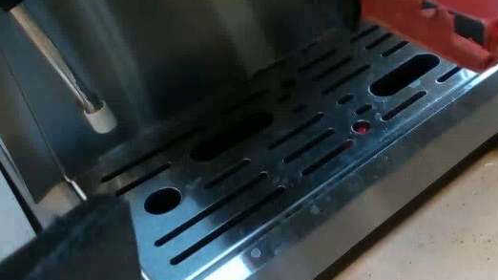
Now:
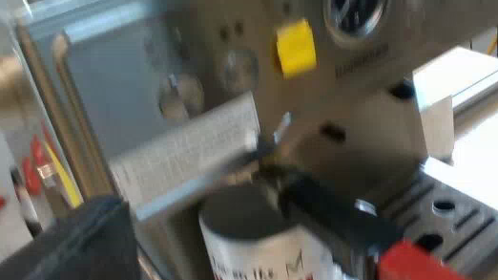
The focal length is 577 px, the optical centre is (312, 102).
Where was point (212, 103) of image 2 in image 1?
out of view
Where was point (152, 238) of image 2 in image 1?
[66, 31]
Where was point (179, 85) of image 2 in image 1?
out of view
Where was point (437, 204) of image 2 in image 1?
hidden
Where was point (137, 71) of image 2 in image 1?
out of view
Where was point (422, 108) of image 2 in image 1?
out of view
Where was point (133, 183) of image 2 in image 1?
out of view
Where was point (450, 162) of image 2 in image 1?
hidden
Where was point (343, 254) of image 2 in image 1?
out of view
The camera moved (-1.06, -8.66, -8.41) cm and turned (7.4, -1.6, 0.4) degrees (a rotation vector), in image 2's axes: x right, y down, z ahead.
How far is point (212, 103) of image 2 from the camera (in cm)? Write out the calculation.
Match in image 1: out of view, so can't triangulate
Depth ≈ 25.4 cm
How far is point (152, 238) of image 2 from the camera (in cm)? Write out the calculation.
Match in image 1: (66, 31)
Lens distortion: small
Corrected for the turn = (66, 31) rotated by (-7.4, 1.6, -0.4) degrees = (86, 108)
Shift in y = 108 - 238 = -130 px
Pixels from centre = 108 - 102 = 6 px
Depth = (focal length * move down - pixels from centre * move ahead) / shift = (577 * (-8.66) - 6 * (-8.41)) / (-130) = (-4996.82 - (-50.46)) / (-130) = -4946.36 / (-130) = 38.0 cm
